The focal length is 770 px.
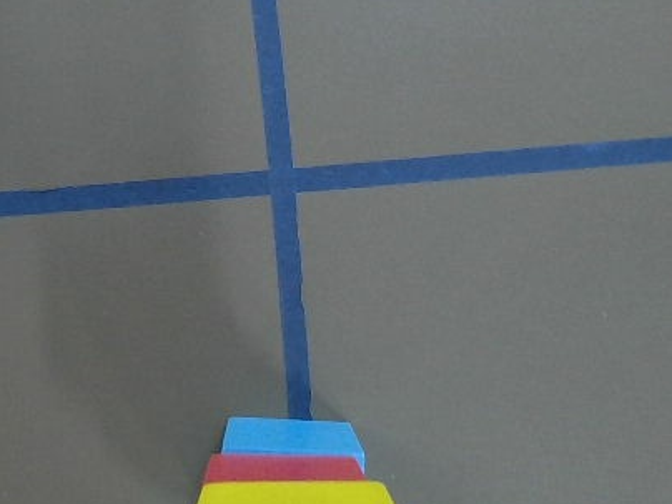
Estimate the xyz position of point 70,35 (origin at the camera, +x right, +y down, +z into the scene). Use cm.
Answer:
(-10.6, -8.6, 30.3)

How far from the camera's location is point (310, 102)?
31.3 centimetres

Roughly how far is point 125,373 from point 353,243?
0.350 feet

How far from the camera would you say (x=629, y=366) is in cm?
32.6

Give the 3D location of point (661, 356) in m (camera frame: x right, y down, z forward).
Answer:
(0.132, 0.043, 0.328)

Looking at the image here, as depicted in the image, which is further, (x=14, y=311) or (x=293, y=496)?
(x=14, y=311)

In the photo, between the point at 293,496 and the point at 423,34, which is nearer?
the point at 293,496

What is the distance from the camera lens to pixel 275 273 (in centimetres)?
31.2

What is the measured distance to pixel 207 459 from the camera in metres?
0.310

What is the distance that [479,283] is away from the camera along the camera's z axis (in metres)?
0.320

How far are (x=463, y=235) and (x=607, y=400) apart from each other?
9.0 centimetres

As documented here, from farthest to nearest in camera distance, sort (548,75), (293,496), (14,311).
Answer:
(548,75), (14,311), (293,496)

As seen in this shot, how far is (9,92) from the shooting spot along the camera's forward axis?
0.300 meters

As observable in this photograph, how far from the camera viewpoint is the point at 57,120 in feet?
0.992

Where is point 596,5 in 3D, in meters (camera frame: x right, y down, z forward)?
(0.103, -0.098, 0.323)

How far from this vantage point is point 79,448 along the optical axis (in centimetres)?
30.5

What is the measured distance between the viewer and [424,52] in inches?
12.47

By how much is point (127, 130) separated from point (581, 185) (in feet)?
0.605

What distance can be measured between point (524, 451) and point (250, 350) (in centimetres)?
12.0

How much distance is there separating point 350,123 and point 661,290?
0.143 meters

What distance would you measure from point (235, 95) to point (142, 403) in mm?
130

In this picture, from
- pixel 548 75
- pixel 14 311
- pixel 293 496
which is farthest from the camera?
pixel 548 75

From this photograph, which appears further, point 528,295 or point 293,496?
point 528,295
